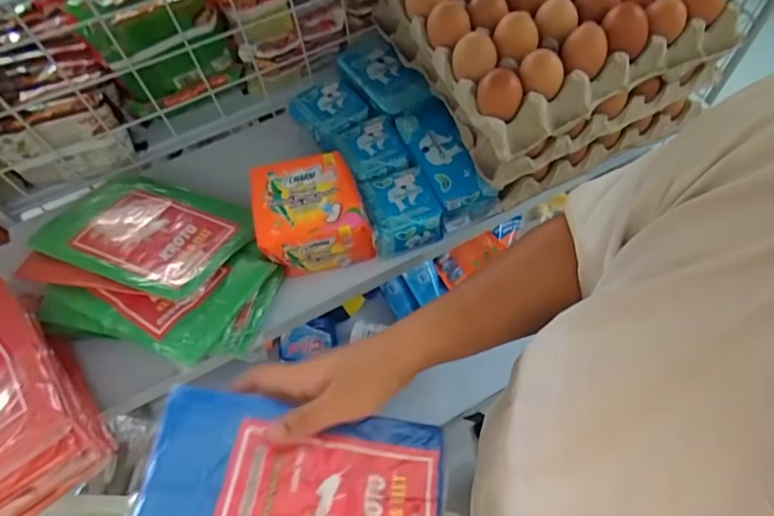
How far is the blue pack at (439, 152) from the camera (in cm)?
58.3
